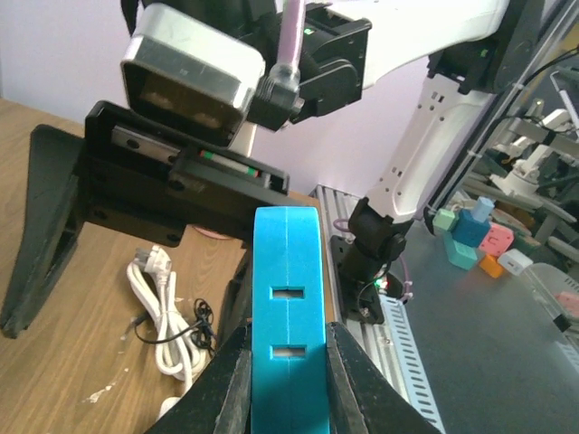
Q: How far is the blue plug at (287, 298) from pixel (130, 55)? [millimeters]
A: 86
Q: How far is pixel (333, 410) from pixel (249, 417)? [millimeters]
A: 20
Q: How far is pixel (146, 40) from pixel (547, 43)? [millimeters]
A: 840
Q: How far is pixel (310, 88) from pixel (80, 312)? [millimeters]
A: 344
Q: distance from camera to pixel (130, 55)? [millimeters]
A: 106
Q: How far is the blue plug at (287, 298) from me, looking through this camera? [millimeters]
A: 83
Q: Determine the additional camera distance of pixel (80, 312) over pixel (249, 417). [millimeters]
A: 307
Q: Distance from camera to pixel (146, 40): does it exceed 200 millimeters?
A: Nope
